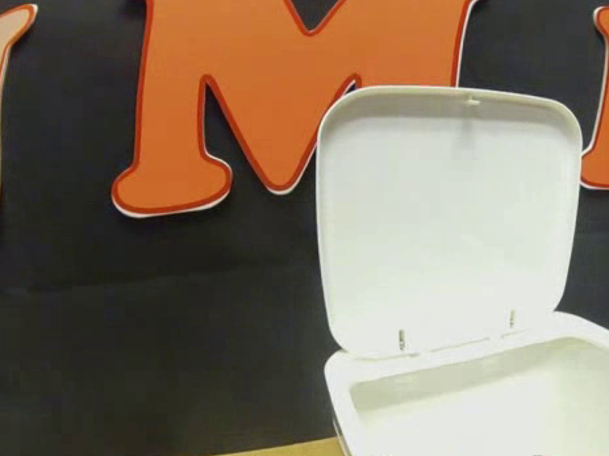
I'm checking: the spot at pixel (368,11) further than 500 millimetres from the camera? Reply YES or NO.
NO
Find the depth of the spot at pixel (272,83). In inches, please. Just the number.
14.3
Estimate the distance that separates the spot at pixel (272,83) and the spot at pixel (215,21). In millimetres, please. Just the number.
93
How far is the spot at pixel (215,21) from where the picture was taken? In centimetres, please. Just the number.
34.0
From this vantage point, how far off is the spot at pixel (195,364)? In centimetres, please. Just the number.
44.4
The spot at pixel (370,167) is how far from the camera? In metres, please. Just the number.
0.246
